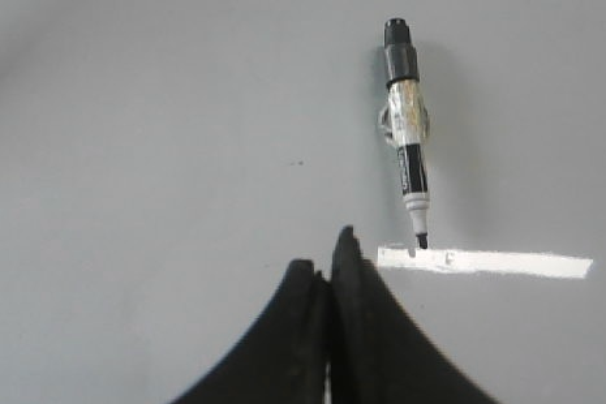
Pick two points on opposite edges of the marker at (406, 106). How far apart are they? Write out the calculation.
Real span: about 13.0 cm
Edges: (400, 18), (416, 236)
Apparent span = sqrt((416 - 400)^2 + (236 - 18)^2) = 219 px
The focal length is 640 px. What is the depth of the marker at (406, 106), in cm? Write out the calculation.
Distance = focal length * real span / apparent span = 640 * 13.0 / 219 = 38.0 cm
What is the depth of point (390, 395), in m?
0.07
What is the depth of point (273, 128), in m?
0.39
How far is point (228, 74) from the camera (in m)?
0.40
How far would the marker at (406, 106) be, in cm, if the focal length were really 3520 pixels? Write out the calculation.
Distance = focal length * real span / apparent span = 3520 * 13.0 / 219 = 208.9 cm
